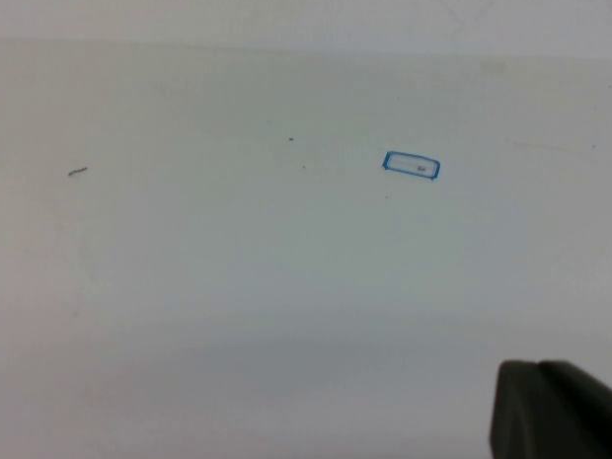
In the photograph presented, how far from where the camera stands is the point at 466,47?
59.7 centimetres

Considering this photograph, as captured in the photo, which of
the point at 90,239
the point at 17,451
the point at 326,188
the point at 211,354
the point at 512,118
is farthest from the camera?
the point at 512,118

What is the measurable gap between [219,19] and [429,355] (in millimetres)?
400

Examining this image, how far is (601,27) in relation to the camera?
58.6cm

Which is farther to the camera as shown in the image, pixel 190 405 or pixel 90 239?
pixel 90 239

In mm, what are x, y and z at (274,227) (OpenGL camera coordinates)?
(-19, 1, -370)

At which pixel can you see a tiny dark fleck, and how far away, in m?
(75, 172), 0.401 m

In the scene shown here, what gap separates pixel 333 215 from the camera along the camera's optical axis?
0.384 m

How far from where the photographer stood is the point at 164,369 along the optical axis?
0.925ft

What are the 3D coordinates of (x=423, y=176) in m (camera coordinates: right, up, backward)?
(0.084, 0.038, -0.428)

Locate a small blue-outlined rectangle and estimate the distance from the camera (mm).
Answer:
(413, 167), 435 mm

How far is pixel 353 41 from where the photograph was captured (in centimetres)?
58.9

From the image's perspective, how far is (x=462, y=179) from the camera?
16.87 inches

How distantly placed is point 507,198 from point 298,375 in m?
0.212

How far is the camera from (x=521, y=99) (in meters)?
0.529

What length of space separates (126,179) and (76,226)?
0.055 metres

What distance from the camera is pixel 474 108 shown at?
20.19 inches

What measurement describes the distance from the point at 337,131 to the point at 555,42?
0.275 m

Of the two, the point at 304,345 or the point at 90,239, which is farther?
the point at 90,239
